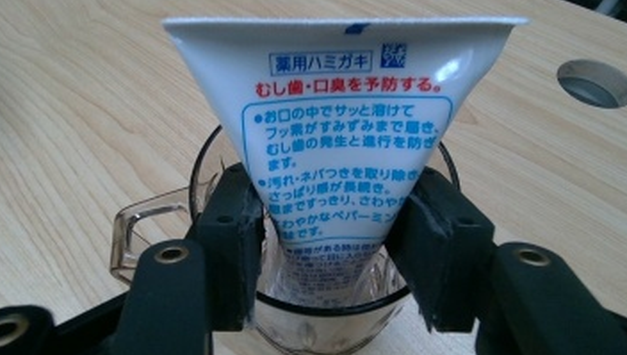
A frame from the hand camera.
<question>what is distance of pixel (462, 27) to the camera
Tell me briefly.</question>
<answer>The range from the camera to pixel (462, 27) is 6.6 cm.</answer>
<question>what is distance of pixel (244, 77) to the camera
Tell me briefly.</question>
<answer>The range from the camera to pixel (244, 77) is 6.9 cm.</answer>
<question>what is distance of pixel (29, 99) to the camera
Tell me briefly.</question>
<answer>The range from the camera to pixel (29, 99) is 26.9 cm.</answer>
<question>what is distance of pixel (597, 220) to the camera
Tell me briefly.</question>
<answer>The range from the camera to pixel (597, 220) is 21.9 cm.</answer>
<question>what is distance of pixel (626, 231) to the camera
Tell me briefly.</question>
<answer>The range from the camera to pixel (626, 231) is 21.5 cm.</answer>
